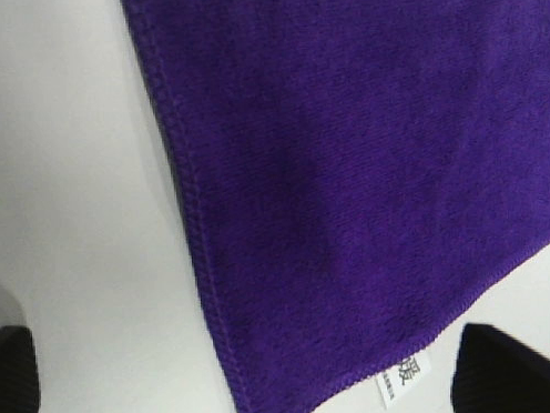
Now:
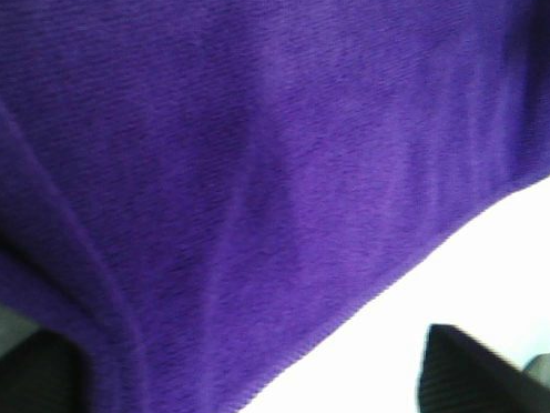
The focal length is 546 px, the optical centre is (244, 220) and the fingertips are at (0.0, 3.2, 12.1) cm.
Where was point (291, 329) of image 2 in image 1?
[492, 252]
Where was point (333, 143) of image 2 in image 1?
[529, 105]
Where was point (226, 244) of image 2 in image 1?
[456, 172]
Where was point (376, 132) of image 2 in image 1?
out of view
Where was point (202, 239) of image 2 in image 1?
[441, 162]
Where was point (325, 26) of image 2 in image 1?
[529, 14]
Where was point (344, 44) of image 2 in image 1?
[540, 29]
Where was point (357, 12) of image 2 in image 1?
[549, 5]
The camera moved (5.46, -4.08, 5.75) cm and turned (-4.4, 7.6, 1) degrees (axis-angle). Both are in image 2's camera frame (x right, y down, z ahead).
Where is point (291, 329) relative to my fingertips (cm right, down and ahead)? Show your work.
In image 1: (492, 252)
Lens distortion: small
Corrected for the turn = (492, 252) rotated by (4.4, -7.6, -1) degrees = (409, 206)
Shift in y = 206 - 329 = -123 px
Pixels from centre = 206 - 220 = -14 px
Depth = (focal length * move down - pixels from centre * move ahead) / shift = (546 * (-4.08) - (-14) * 5.75) / (-123) = (-2227.68 - (-80.5)) / (-123) = -2147.18 / (-123) = 17.5 cm
Right of the camera = (x - centre x) * depth / focal length = (291 - 244) * 17.5 / 546 = 1.5 cm
Down from the camera = (y - centre y) * depth / focal length = (329 - 220) * 17.5 / 546 = 3.5 cm
From the fingertips = (right, down, depth) - fingertips = (1.5, 3.5, 17.5) - (0.0, 3.2, 12.1) = (1.5, 0.3, 5.4) cm
Between the fingers? no
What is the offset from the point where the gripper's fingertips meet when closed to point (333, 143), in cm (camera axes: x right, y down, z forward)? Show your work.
In image 1: (529, 105)
Lens distortion: small
Corrected for the turn = (529, 105) rotated by (4.4, -7.6, -1) degrees = (444, 64)
Shift in x = 444 - 333 = 111 px
Pixels from centre = 444 - 244 = 200 px
Depth = (focal length * move right - pixels from centre * move ahead) / shift = (546 * 5.46 - 200 * 5.75) / 111 = (2981.16 - 1150) / 111 = 1831.16 / 111 = 16.5 cm
Right of the camera = (x - centre x) * depth / focal length = (333 - 244) * 16.5 / 546 = 2.7 cm
Down from the camera = (y - centre y) * depth / focal length = (143 - 220) * 16.5 / 546 = -2.3 cm
From the fingertips = (right, down, depth) - fingertips = (2.7, -2.3, 16.5) - (0.0, 3.2, 12.1) = (2.7, -5.5, 4.4) cm
Between the fingers? no
